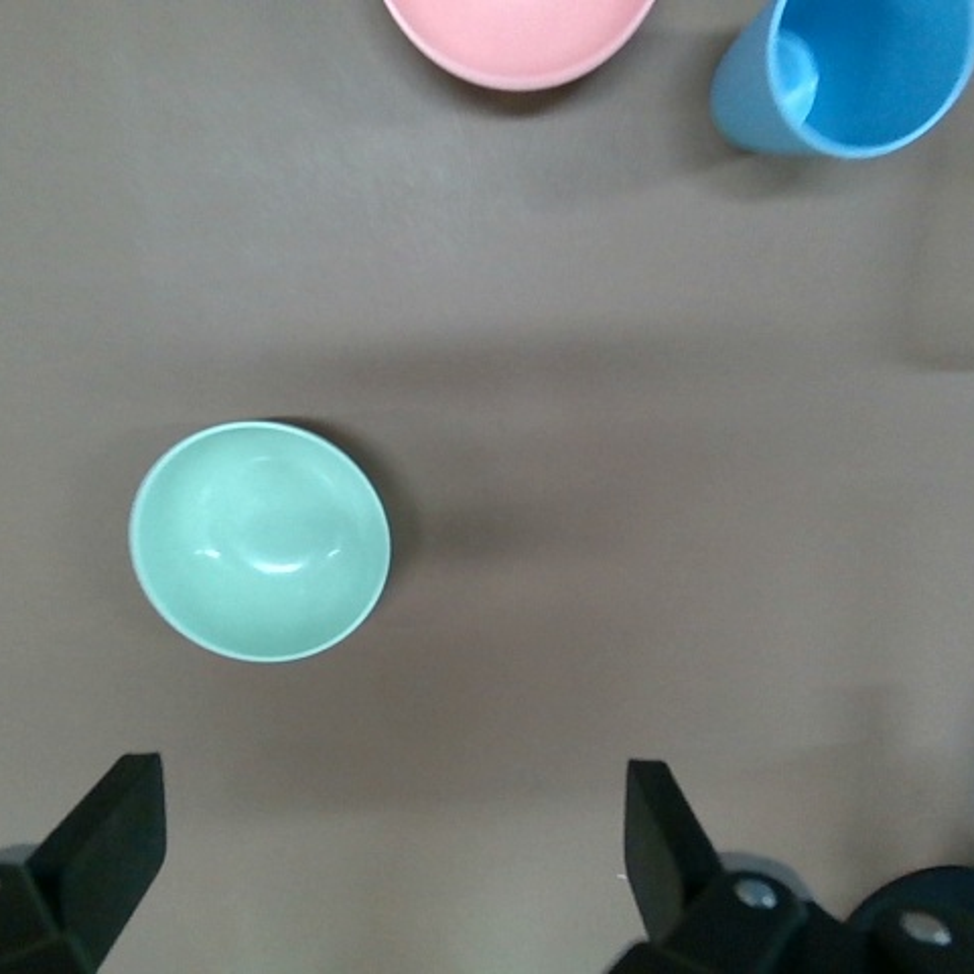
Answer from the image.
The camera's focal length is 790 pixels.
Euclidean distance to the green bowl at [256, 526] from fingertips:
31.5 centimeters
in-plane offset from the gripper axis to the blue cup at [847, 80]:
right 20.4 centimeters, then up 23.2 centimeters
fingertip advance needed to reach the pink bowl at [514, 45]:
24.2 centimeters
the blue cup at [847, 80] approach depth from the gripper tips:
23.9 centimeters
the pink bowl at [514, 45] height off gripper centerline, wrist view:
up 24.8 centimeters
